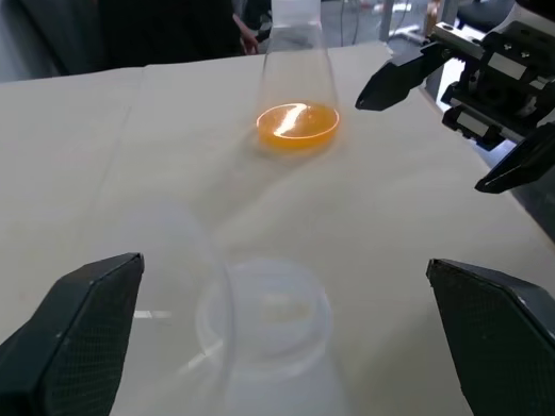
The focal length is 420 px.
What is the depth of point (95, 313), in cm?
7.1
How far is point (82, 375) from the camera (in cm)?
6.7
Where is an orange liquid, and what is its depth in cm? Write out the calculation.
Pixel: (297, 122)
Edges: (257, 126), (337, 126)
Apparent size = 337 - 257 = 80 px
Real size ≈ 8.6 cm
Depth = focal length · real size / apparent size = 420 · 8.6 / 80 = 45.1 cm
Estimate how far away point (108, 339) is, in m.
0.077
